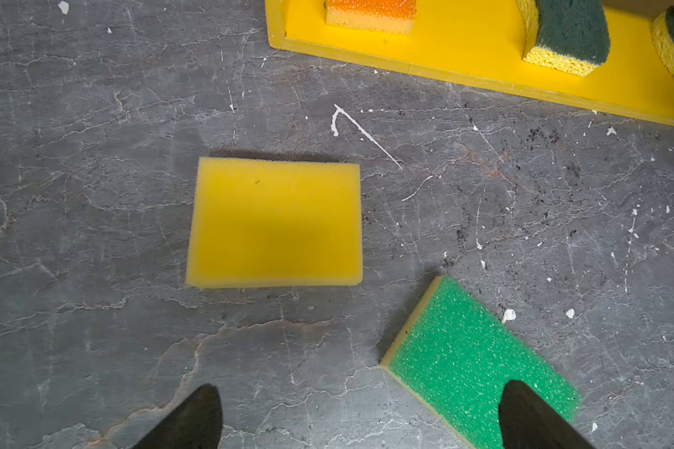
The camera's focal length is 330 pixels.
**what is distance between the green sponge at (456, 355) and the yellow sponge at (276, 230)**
The vector from the green sponge at (456, 355) to the yellow sponge at (276, 230) has a length of 13.2 cm.

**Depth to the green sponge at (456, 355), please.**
Seen from the camera, the green sponge at (456, 355) lies at a depth of 20.6 cm.

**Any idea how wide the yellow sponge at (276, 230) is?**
The width across the yellow sponge at (276, 230) works out to 9.7 cm.

